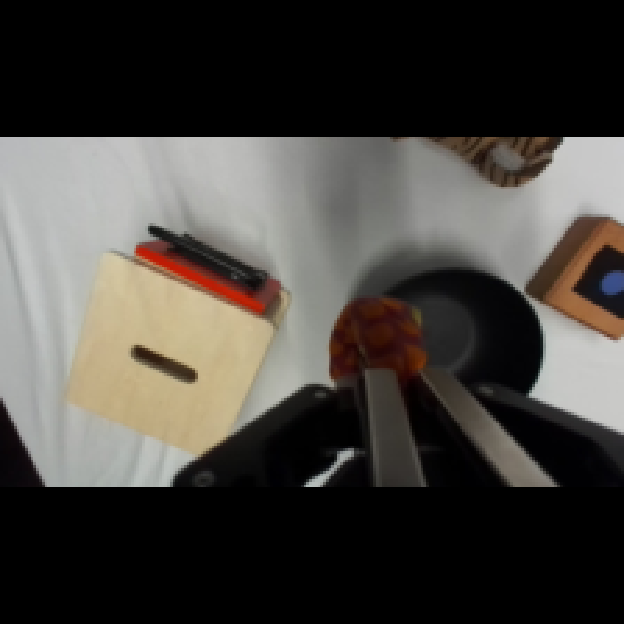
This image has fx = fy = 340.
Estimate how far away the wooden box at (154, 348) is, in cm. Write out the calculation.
True size ≈ 14.9 cm
Endpoints: (85, 330), (255, 376)
Size in pixels = √((255 - 85)² + (376 - 330)²) = 176 px
Distance = focal length × true size / size in pixels = 340 × 14.9 / 176 = 28.8 cm
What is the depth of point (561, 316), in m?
0.358
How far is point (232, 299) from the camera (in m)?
0.281
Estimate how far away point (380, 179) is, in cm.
33.4
